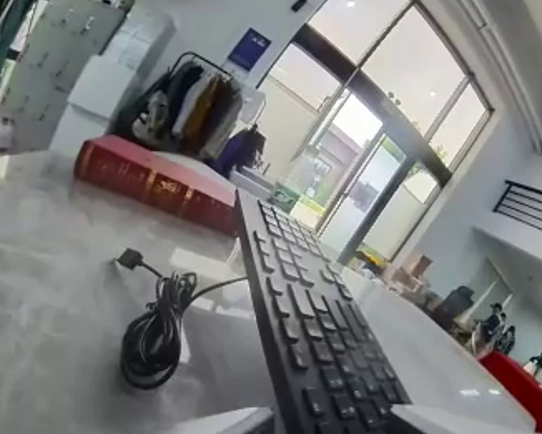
does the camera sit more than 3 feet from the red box at pixel x=155, y=180
Reply YES or NO. Answer: NO
What is the distance between the camera and point x=527, y=336? Answer in feet. Tell me briefly. Answer: Depth: 12.8 feet.
Checking: how far is point x=250, y=155 from the red box at pixel x=155, y=180? Answer in feet. Tell me briefly. Answer: Approximately 8.6 feet.
